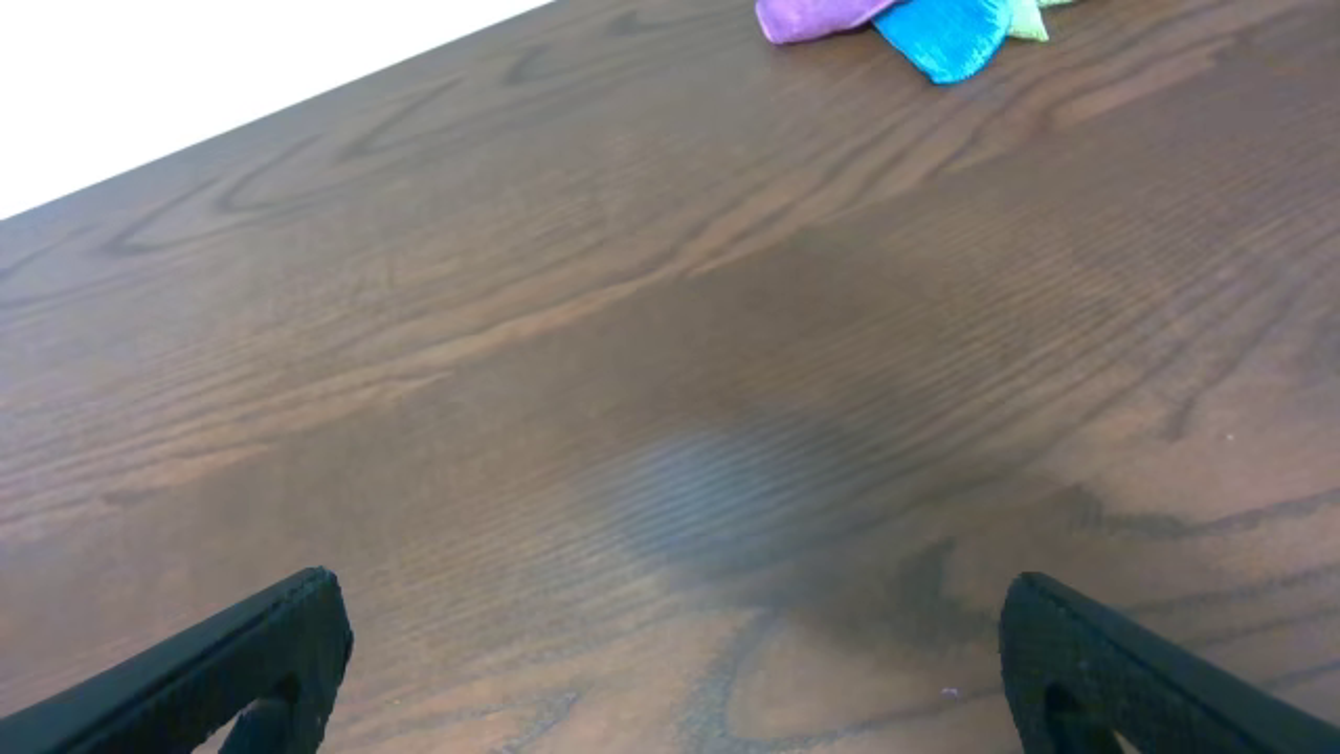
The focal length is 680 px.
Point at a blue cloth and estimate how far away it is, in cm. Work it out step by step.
Pixel: (947, 32)
Edges: (890, 41), (1001, 41)
Apparent size = 1001 - 890 = 111 px
Physical size ≈ 6.7 cm
Distance from the camera = focal length · physical size / apparent size = 680 · 6.7 / 111 = 41.0 cm
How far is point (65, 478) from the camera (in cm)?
38.9
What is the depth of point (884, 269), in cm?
35.5
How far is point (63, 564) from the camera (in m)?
0.35
